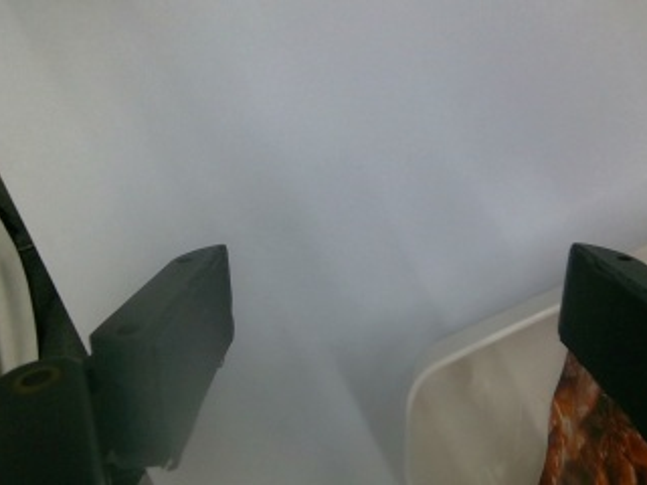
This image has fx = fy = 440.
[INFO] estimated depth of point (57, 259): 0.270 m
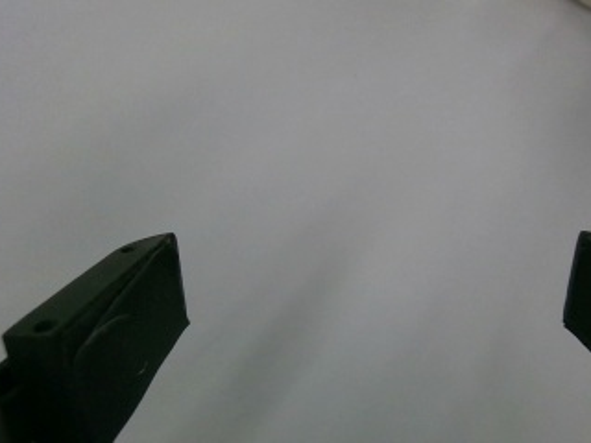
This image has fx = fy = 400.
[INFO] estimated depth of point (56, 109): 0.206 m
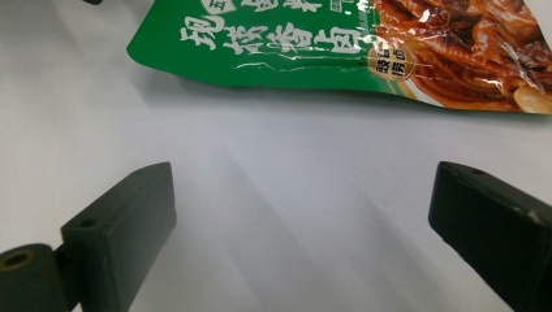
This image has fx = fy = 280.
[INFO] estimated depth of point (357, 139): 0.140 m
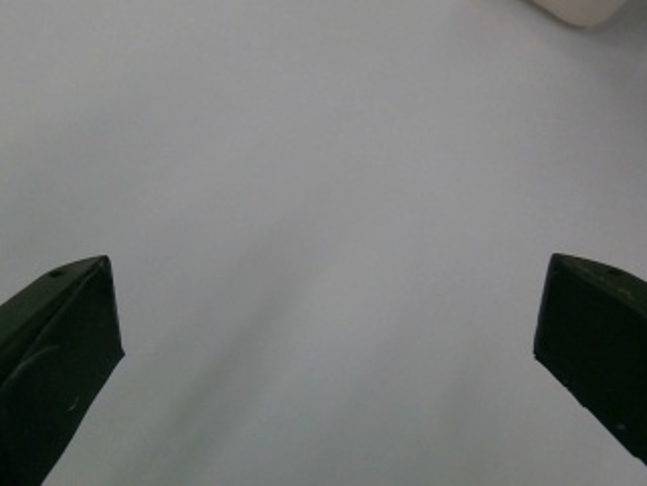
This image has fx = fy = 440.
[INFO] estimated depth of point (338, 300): 0.188 m
